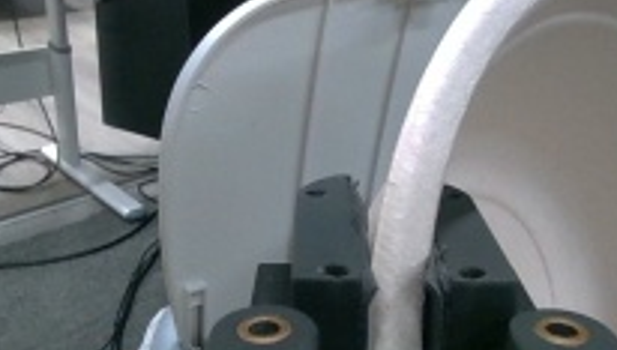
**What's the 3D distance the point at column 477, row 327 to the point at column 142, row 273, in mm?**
1638 millimeters.

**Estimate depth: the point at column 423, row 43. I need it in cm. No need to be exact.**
22 centimeters.

